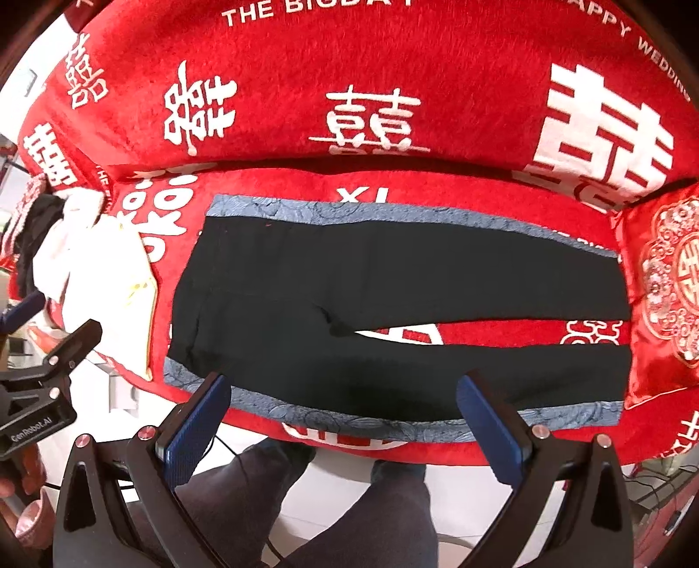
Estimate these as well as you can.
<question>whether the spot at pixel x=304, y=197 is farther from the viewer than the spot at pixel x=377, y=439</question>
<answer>Yes</answer>
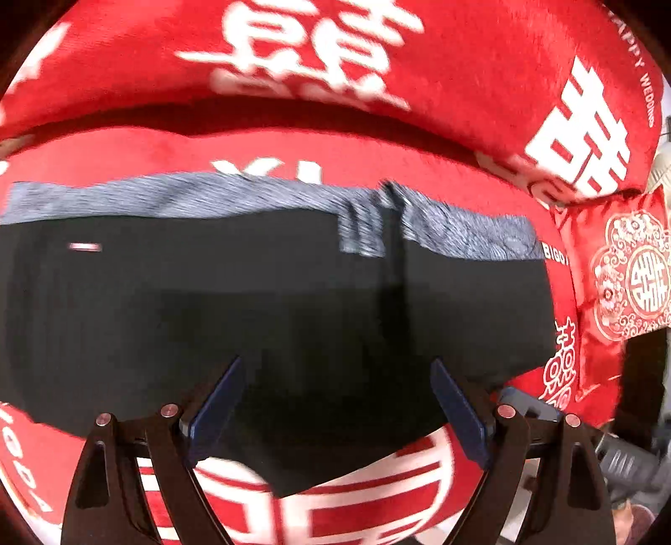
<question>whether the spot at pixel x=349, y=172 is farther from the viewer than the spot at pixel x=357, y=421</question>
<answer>Yes</answer>
